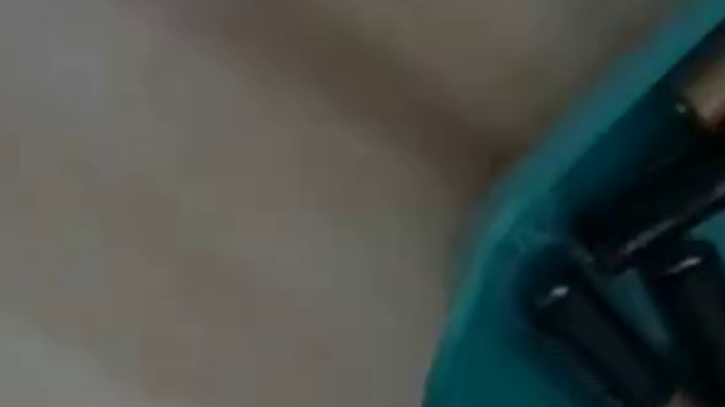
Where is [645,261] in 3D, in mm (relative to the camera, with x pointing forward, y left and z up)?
(153, -54, -11)

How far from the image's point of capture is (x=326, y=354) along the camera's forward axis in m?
0.170

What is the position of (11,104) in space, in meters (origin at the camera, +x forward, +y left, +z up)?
(0.155, 0.068, 0.019)

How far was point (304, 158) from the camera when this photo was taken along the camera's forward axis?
158mm

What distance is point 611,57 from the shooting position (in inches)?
5.98

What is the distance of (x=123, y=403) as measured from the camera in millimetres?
175

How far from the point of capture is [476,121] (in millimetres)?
155

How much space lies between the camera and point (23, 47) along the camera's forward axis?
0.499 ft

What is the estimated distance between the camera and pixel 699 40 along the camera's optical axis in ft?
0.470

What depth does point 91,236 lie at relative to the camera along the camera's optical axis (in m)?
0.163

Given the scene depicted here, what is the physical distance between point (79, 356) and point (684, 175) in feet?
0.422

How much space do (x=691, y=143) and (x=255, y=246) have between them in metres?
0.085

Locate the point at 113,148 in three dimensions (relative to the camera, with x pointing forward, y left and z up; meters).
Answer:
(0.158, 0.049, 0.010)

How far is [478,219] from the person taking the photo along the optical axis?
159mm

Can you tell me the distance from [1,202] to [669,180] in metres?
0.130

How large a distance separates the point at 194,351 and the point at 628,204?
0.094 metres

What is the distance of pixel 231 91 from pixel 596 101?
68 millimetres

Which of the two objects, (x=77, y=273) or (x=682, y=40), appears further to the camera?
(x=77, y=273)

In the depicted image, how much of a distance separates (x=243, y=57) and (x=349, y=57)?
0.064 ft
